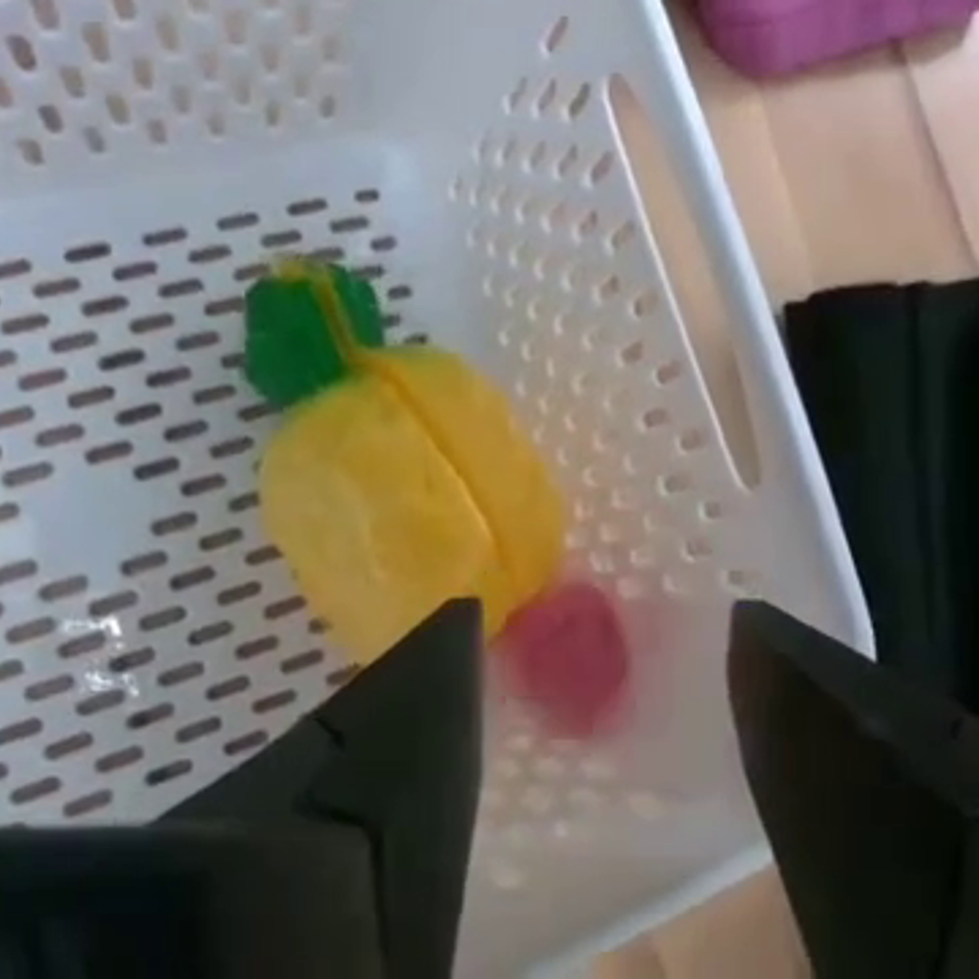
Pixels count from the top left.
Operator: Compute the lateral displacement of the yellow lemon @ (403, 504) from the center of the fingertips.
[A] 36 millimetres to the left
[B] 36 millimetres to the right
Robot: A
